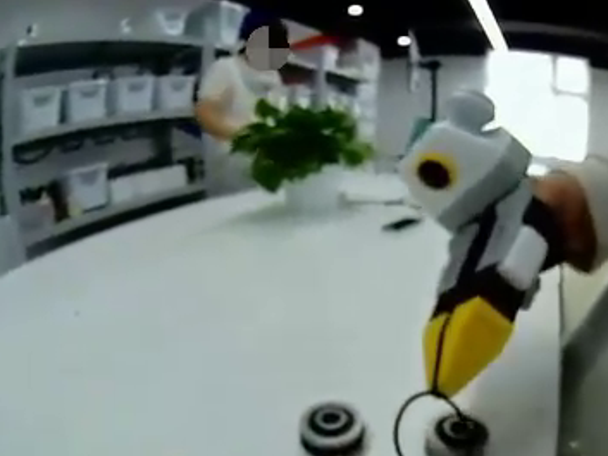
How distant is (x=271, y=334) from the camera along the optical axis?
36.9cm

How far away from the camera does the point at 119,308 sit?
1.540 feet

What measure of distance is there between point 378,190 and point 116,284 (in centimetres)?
95.8

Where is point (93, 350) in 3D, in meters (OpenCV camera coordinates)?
(-0.253, 0.123, 0.362)

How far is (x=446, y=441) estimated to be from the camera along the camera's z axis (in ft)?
0.600

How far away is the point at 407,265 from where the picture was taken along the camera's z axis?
54.0cm

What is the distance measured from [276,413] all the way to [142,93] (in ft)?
7.603

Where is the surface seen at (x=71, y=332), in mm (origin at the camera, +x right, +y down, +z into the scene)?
(-321, 116, 408)

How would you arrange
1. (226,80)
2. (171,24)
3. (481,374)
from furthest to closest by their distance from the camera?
(171,24)
(226,80)
(481,374)

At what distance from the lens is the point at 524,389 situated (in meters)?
0.236

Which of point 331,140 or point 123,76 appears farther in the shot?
point 123,76

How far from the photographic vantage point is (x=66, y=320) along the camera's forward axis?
44.5 centimetres

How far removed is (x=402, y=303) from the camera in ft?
1.352

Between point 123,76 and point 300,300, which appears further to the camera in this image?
point 123,76

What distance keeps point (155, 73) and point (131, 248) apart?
230.2 cm

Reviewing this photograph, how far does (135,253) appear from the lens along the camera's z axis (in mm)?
749

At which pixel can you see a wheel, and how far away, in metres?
(459, 436), 0.184 metres

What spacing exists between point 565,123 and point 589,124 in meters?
0.346
